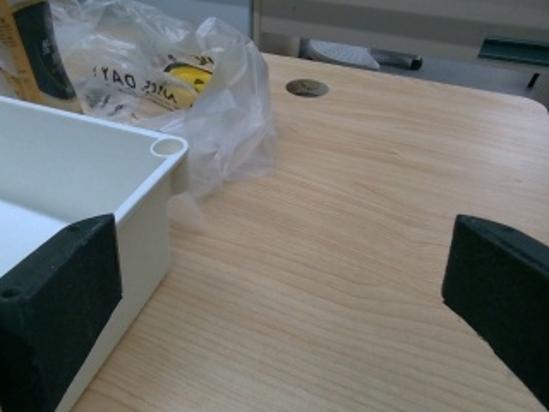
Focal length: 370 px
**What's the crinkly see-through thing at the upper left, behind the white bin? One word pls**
Bag

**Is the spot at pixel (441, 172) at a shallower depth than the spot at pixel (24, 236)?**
no

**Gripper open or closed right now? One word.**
Open

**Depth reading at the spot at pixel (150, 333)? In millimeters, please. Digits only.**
194

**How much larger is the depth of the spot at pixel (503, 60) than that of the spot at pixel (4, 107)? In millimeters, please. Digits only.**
1022

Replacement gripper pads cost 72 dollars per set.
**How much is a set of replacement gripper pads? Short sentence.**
A set costs 72 dollars.

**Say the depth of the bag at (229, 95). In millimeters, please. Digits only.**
261

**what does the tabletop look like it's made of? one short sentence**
It looks like wood or a wood-grain laminate.

